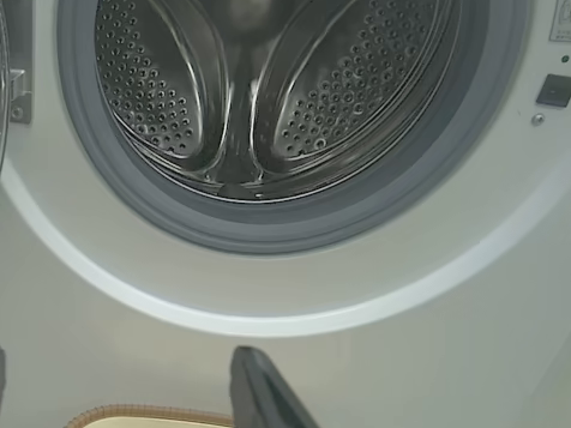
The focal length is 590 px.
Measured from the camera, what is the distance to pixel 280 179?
52.0 centimetres

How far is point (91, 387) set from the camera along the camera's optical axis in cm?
54.7

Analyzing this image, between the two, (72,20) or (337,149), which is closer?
(72,20)

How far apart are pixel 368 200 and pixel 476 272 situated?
0.102m

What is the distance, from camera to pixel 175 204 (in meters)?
0.493

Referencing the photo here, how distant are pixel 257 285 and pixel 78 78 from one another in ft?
0.764

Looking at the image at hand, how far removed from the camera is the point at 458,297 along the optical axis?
53.1 cm

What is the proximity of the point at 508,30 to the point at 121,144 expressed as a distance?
10.85 inches

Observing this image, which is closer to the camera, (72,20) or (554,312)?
(72,20)

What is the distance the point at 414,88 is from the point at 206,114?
0.155 meters

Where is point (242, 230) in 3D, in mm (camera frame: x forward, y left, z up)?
(510, 35, -15)

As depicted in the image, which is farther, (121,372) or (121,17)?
(121,372)

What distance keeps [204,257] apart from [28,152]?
0.175m

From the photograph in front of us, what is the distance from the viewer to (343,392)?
0.568 meters

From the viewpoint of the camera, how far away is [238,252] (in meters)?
0.518

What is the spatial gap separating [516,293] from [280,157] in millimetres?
215

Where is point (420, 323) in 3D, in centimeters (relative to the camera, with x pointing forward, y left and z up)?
(53.9, -10.9, -9.3)

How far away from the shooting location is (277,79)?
0.490 m

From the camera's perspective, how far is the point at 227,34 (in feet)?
1.528

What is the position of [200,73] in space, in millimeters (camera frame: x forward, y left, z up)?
(474, 65, 109)

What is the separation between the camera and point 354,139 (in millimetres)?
517
